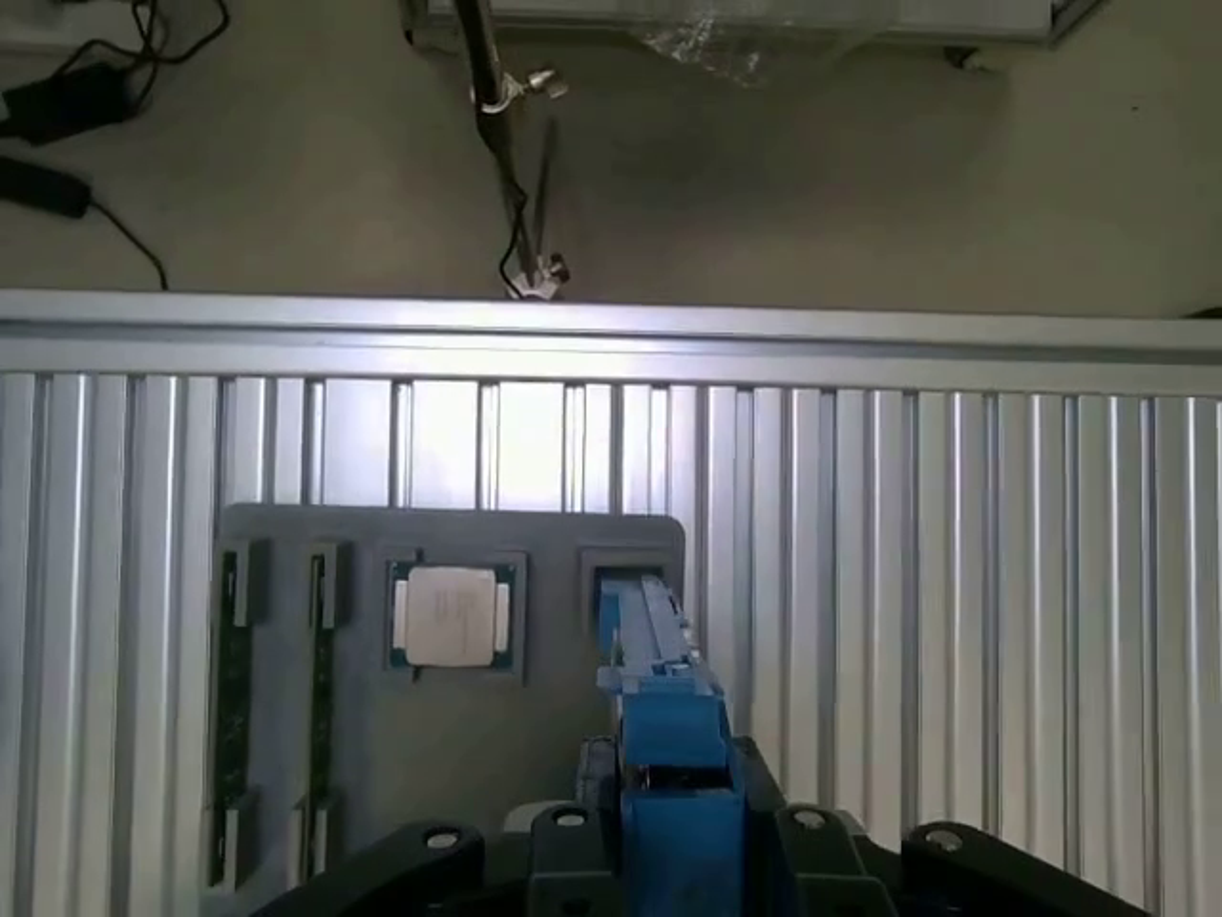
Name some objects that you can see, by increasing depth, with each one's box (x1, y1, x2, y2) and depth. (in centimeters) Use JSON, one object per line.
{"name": "gray plastic tray", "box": [202, 504, 684, 915], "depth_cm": 32.5}
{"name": "black power adapter", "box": [0, 63, 137, 145], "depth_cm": 112.9}
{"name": "black power adapter", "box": [0, 155, 168, 290], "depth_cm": 113.5}

